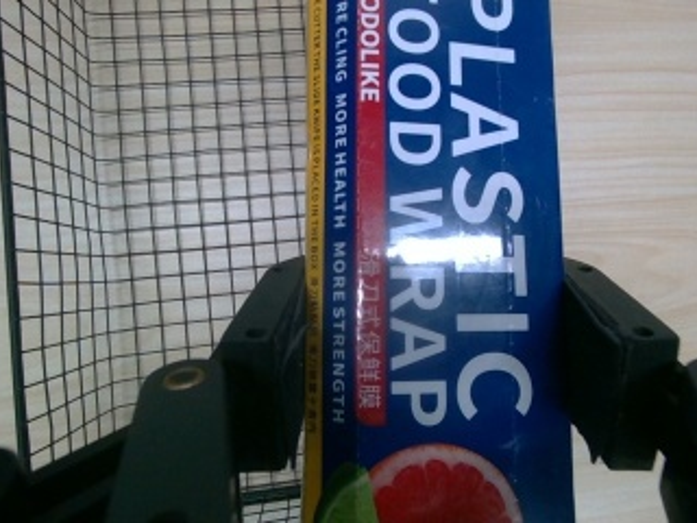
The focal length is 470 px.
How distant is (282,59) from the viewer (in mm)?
267

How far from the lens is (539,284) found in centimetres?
8.4

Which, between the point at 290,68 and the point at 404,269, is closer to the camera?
the point at 404,269

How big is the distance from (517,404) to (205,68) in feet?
0.82

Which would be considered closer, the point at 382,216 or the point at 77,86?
the point at 382,216

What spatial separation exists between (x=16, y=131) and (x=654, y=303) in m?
0.37

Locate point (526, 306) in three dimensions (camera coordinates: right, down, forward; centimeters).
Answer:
(3.2, 0.8, 8.3)

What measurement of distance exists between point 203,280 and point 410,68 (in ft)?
0.65

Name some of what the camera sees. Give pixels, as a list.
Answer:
- black wire basket (140, 197)

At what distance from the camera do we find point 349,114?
0.286ft

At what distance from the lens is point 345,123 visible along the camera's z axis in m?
0.09

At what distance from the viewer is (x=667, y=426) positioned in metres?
0.07

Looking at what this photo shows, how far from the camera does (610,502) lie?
0.26 metres

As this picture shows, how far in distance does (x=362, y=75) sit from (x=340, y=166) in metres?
0.02

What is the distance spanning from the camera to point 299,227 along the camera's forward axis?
26.5 cm

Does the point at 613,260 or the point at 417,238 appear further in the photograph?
the point at 613,260

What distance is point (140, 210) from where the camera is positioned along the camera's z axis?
26.0 cm

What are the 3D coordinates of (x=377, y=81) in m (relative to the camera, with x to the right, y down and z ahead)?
(0.006, -0.034, 0.088)
